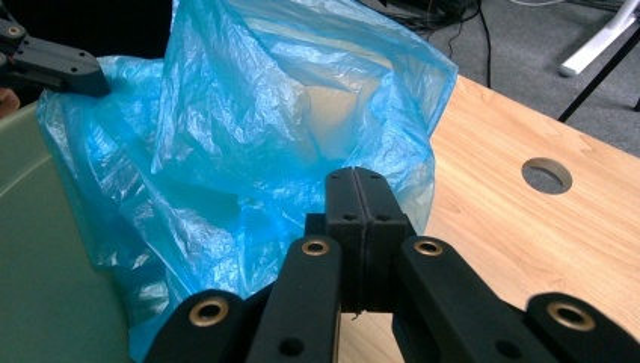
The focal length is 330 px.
Operator: From where this photo was taken, how far away is pixel (86, 289)?
Options: 9.7 inches | 14.9 inches
Robot: 9.7 inches
Operator: depth of pixel (515, 286)
Options: 5.8 inches | 11.7 inches
Robot: 11.7 inches
Operator: What depth would a depth sensor at the camera report for pixel (483, 256)?
Options: 7.3 inches | 12.4 inches
Robot: 12.4 inches
